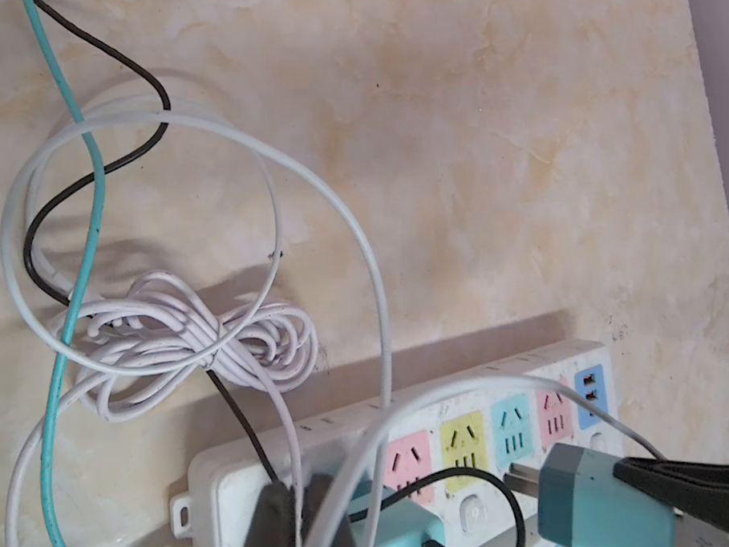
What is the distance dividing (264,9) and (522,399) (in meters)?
0.26

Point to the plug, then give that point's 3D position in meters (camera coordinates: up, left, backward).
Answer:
(597, 516), at (-0.083, -0.084, -0.227)

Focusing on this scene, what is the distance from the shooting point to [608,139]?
0.49 meters

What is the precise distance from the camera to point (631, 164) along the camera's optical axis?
512 millimetres

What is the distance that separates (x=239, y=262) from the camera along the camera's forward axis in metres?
0.26

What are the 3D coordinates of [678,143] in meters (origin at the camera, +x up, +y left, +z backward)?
(0.125, -0.306, -0.572)

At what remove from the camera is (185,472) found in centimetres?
24.2

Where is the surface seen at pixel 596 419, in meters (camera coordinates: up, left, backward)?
(-0.086, -0.149, -0.394)

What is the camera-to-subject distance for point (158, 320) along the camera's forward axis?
0.739ft

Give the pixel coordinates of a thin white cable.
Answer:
(334,500)

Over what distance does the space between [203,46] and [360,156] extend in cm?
10.7

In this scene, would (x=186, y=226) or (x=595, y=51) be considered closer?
(x=186, y=226)

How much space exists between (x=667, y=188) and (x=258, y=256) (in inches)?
17.55

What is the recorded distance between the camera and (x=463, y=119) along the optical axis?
369mm

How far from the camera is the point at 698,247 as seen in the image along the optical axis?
58.5 cm

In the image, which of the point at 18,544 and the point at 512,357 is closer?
the point at 18,544

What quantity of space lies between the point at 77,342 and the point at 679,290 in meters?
0.53

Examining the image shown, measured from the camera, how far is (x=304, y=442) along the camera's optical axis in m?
0.25

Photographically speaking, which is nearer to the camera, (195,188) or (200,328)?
(200,328)
